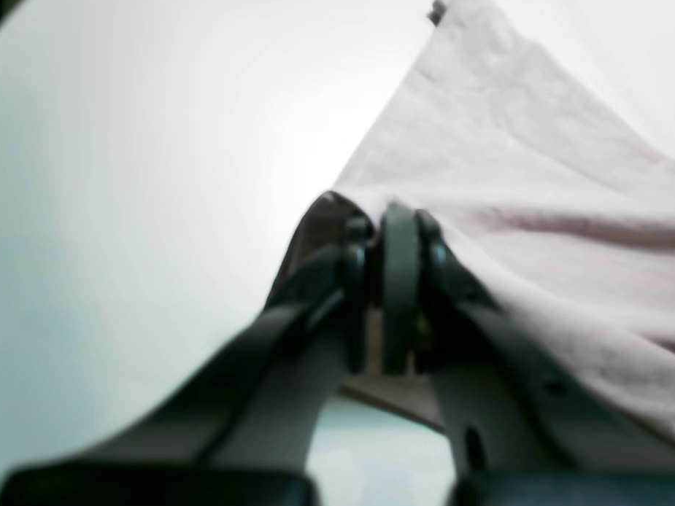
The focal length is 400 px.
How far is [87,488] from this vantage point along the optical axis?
0.041 metres

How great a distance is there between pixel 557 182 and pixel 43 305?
0.298 m

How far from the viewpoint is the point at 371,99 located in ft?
0.849

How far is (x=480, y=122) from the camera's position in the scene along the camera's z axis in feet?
0.863

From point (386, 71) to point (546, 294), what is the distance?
179 millimetres

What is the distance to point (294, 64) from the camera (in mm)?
260

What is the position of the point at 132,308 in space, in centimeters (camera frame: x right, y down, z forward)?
(-9.6, 2.7, 20.1)

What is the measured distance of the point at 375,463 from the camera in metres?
0.188

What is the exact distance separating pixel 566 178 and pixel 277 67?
0.206 m

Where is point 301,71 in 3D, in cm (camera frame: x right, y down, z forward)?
(-2.2, -11.6, 25.9)

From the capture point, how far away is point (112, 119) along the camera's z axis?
233 mm

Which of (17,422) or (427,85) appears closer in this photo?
(17,422)

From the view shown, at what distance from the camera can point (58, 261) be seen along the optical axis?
8.05 inches

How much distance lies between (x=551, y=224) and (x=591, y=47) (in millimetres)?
166

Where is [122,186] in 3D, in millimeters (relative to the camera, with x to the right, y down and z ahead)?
(-111, -35, 221)

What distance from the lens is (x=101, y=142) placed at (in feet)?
0.747

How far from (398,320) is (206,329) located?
13.0cm

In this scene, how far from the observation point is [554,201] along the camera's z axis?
0.248m

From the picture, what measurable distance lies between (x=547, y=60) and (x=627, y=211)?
12.9 centimetres
